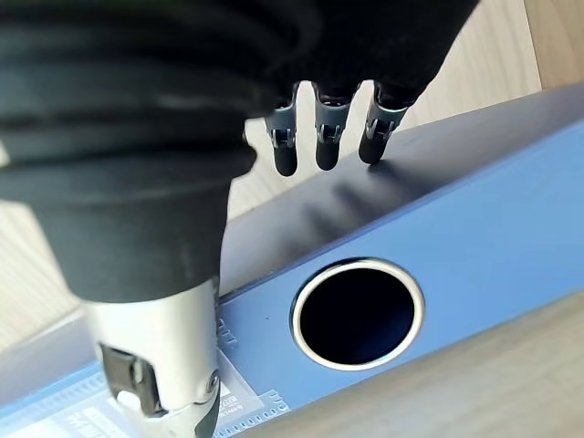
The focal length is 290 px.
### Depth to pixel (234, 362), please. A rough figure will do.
10 cm

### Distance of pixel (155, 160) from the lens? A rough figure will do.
5 cm

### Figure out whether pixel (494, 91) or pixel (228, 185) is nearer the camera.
pixel (228, 185)

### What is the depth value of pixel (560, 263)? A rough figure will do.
9 cm

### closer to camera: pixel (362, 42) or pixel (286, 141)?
pixel (362, 42)

